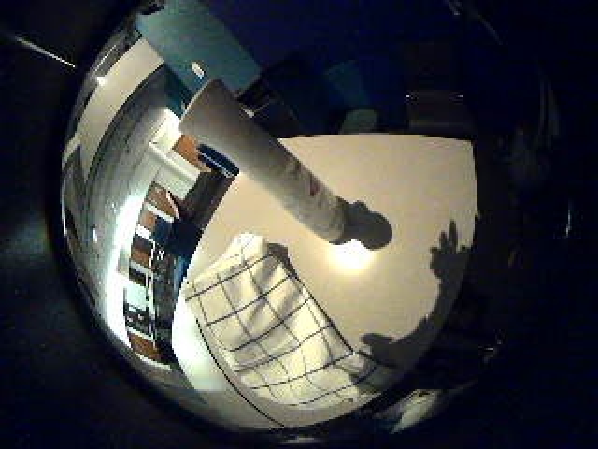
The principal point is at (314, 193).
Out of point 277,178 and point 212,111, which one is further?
point 277,178

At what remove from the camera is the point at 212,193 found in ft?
11.759

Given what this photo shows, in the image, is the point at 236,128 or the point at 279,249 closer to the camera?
the point at 236,128

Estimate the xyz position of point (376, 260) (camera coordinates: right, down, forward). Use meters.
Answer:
(0.090, 0.109, 0.186)

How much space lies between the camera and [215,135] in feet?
0.293

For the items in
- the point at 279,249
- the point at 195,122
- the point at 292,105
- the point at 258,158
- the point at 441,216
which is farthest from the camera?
the point at 292,105

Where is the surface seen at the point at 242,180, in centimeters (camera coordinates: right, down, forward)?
(-34.2, -3.5, 59.6)

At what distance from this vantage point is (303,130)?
3.540ft

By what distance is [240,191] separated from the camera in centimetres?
54.7

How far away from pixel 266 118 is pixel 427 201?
1608 millimetres

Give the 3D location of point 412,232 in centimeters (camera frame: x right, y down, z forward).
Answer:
(14.3, 6.7, 18.0)

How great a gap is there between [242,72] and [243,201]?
1940 millimetres

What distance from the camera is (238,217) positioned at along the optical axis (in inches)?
17.72

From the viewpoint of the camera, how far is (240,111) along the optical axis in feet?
0.328

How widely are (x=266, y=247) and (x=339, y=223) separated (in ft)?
0.470

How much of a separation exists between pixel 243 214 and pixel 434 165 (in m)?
0.536

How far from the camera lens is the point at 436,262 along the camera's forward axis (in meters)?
0.139

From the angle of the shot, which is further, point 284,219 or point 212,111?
point 284,219

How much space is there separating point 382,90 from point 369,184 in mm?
1158

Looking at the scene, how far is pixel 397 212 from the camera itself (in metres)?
0.208

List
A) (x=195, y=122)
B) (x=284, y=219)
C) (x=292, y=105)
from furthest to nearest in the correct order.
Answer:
(x=292, y=105)
(x=284, y=219)
(x=195, y=122)

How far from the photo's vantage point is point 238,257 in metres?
0.225

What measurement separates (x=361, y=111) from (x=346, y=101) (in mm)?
180
